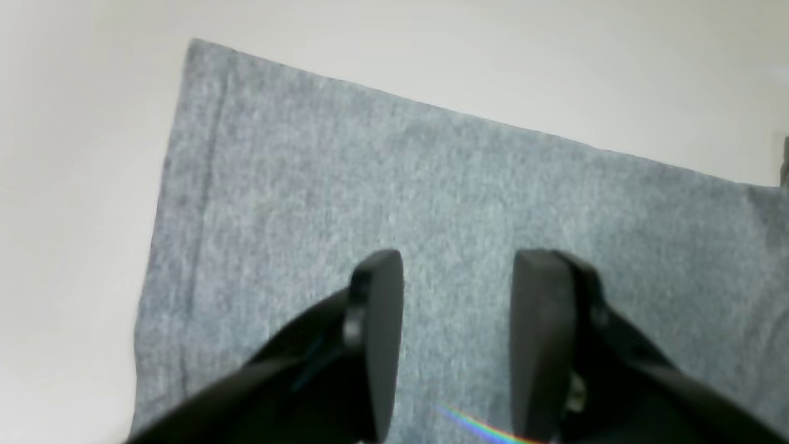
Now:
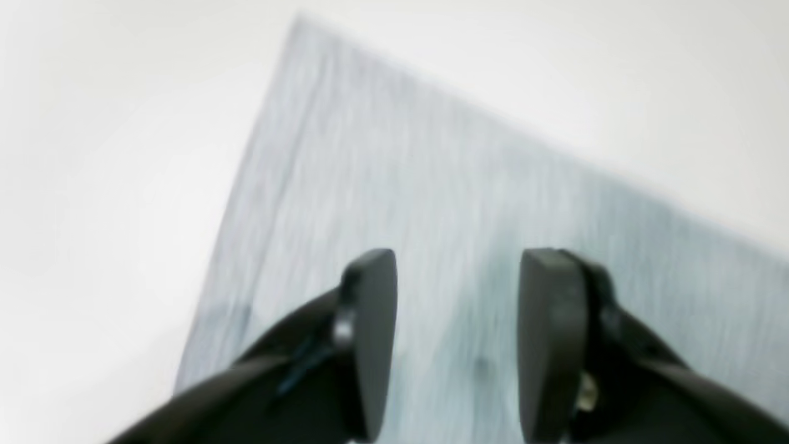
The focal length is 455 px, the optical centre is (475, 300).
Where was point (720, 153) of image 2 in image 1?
[674, 113]
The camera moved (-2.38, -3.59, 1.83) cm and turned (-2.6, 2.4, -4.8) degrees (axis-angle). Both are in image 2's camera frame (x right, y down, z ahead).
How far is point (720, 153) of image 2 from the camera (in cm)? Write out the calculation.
In image 1: (674, 113)
Lens distortion: small
Corrected for the turn = (674, 113) rotated by (2.6, -2.4, 4.8) degrees = (671, 109)
Shift in x = 671 − 720 = -49 px
Pixels from centre = 671 − 475 = 196 px
Depth = (focal length × move right − pixels from centre × move ahead) ÷ shift = (455 × (-2.38) − 196 × 1.83) ÷ (-49) = (-1082.9 − 358.68) ÷ (-49) = -1441.58 ÷ (-49) = 29.4 cm
